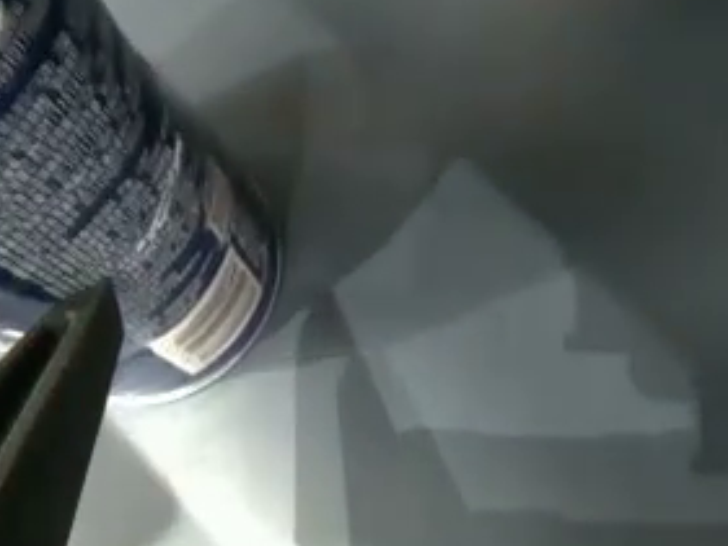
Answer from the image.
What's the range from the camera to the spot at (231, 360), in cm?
21.5 cm or so.

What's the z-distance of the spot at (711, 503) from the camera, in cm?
It's 19.6 cm away.

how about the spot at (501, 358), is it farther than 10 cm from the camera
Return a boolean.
true

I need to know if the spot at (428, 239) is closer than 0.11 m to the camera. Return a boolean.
false

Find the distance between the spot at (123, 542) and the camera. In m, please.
Roughly 0.209 m.

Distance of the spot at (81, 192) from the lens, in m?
Depth: 0.133 m.

